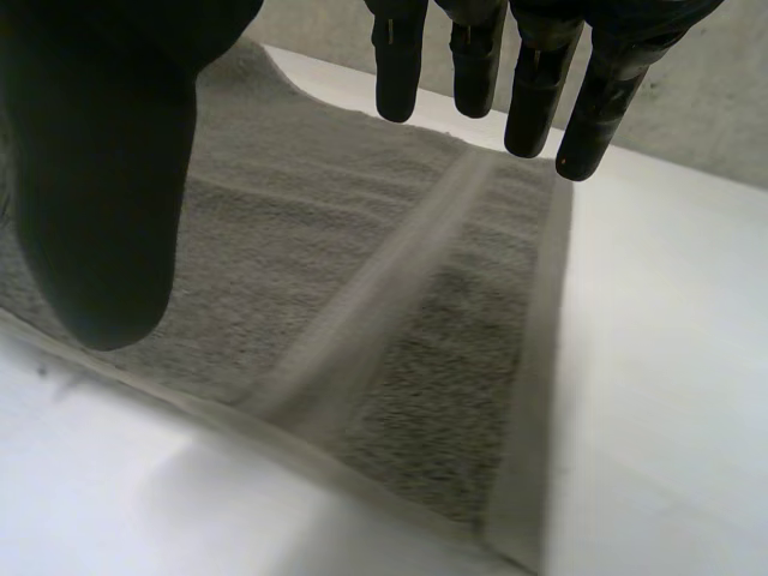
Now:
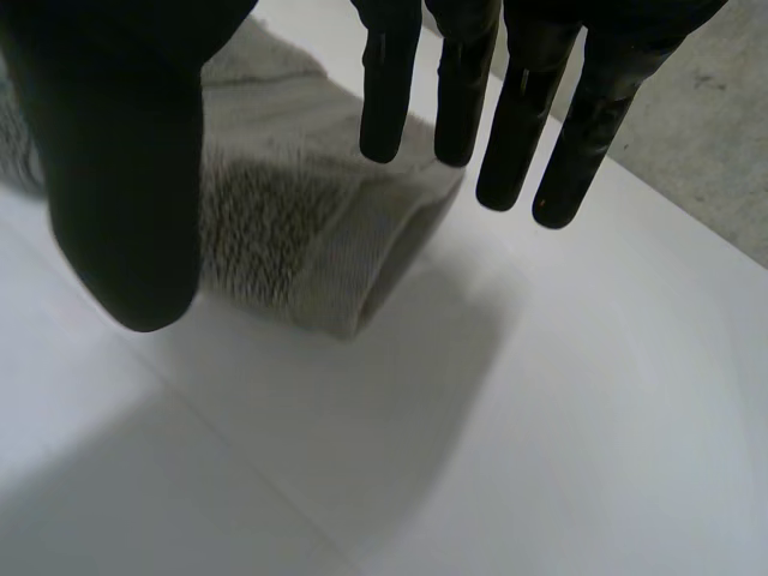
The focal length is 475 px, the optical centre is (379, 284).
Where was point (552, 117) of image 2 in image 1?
[711, 174]
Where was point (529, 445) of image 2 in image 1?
out of view
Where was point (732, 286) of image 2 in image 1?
out of view
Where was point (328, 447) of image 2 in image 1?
out of view
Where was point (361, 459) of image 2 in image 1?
out of view
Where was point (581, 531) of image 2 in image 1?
out of view
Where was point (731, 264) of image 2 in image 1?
out of view
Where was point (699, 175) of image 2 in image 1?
out of view
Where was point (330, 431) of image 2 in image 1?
out of view
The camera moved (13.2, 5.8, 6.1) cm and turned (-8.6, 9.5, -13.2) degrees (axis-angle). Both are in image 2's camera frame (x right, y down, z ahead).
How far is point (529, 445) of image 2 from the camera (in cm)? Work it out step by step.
Same point in image 1: out of view, so can't triangulate
Depth ≈ 21.1 cm
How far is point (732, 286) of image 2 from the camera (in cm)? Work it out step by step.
Same point in image 1: out of view, so can't triangulate
Depth ≈ 39.7 cm
